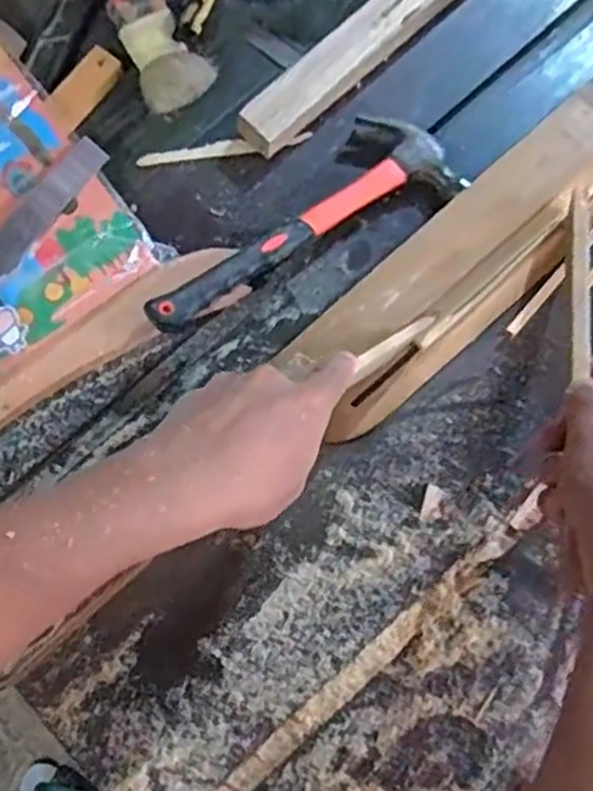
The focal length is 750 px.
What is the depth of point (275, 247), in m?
0.566
